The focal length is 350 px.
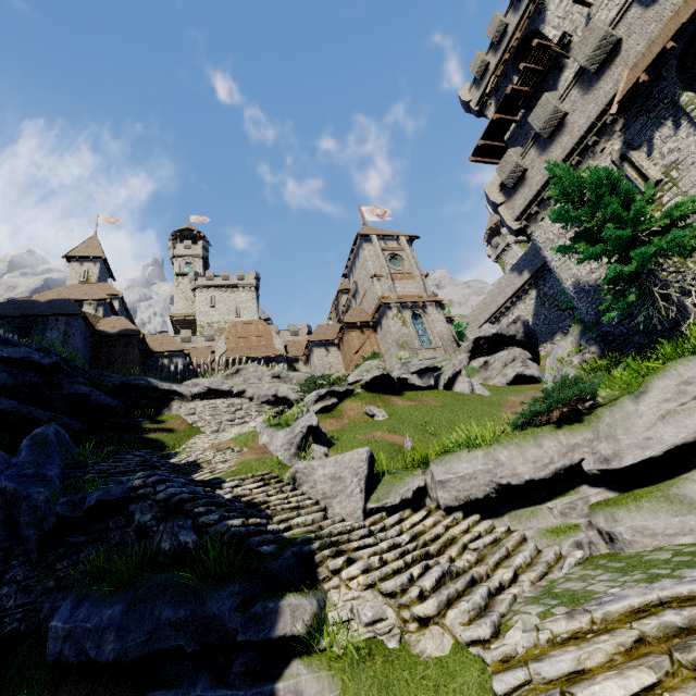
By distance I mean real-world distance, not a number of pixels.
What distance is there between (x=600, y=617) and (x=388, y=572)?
112 inches

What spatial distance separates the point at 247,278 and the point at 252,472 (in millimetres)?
55855

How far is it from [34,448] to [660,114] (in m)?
25.9

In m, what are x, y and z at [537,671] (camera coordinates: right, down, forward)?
(2.08, 3.55, 3.81)

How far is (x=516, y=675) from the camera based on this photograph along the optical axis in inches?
150

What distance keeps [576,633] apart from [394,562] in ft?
9.30

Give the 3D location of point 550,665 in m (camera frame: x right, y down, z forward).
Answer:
(2.22, 3.47, 3.81)

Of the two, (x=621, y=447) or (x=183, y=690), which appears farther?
(x=621, y=447)

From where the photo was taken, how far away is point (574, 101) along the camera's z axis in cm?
1716

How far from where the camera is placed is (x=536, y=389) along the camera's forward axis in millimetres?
21250

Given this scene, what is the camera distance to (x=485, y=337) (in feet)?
89.6

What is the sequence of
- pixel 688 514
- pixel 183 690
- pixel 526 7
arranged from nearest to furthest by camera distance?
pixel 183 690, pixel 688 514, pixel 526 7

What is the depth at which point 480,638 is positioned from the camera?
4348 mm

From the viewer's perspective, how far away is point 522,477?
24.9ft

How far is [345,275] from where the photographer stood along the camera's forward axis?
137ft

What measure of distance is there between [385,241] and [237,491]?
32538 mm

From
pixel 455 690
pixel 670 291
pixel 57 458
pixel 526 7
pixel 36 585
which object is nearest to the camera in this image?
pixel 455 690

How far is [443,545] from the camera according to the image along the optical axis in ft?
23.1

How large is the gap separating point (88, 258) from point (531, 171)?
46.0m

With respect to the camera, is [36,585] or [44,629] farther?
[36,585]

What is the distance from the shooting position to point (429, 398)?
18.6 metres

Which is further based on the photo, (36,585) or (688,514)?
(36,585)

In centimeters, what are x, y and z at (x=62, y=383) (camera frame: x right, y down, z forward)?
(-1329, 165, 1620)
